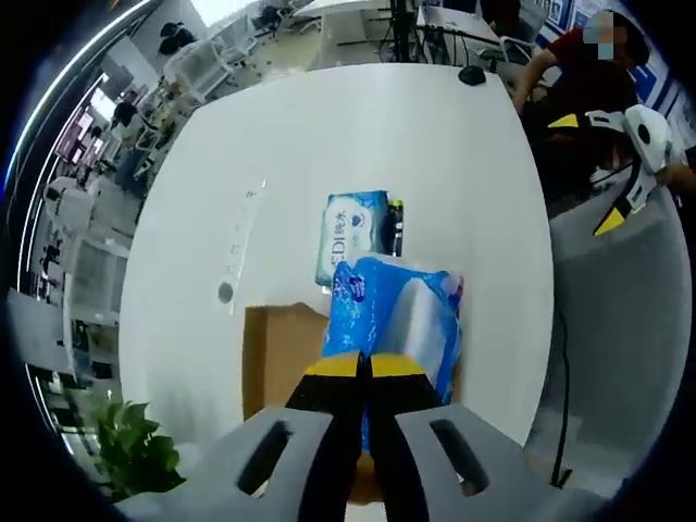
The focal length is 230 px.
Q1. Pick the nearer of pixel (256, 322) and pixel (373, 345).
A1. pixel (373, 345)

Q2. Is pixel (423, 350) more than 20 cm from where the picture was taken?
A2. no

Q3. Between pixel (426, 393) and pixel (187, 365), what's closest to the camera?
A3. pixel (426, 393)

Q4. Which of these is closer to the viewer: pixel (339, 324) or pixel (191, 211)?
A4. pixel (339, 324)

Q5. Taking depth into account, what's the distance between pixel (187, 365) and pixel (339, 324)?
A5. 49.2 cm

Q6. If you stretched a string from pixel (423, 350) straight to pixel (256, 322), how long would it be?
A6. 29.7 cm

